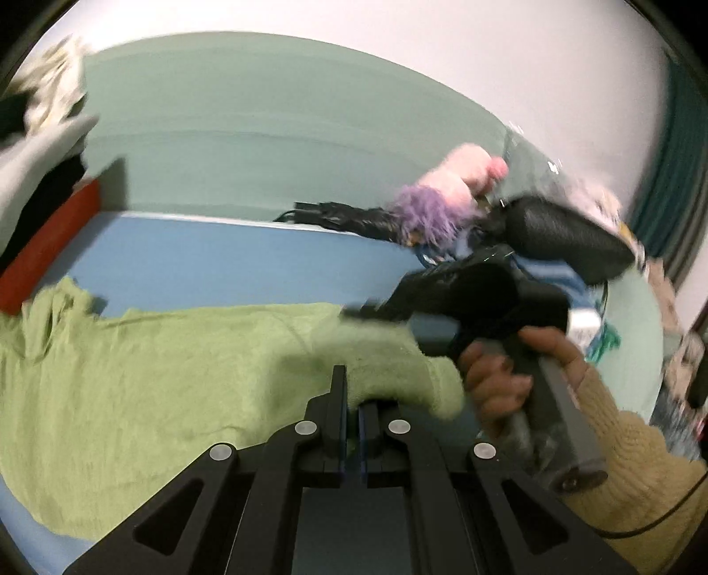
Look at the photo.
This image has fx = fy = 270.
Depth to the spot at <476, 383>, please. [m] approximately 0.160 meters
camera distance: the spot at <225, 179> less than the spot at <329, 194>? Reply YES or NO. YES
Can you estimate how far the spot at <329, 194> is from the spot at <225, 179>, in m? approximately 0.186 meters
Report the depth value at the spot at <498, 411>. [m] approximately 0.141 meters
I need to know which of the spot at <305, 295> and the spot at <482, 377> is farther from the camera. the spot at <305, 295>
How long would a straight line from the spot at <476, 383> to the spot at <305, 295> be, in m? approximately 0.238 meters
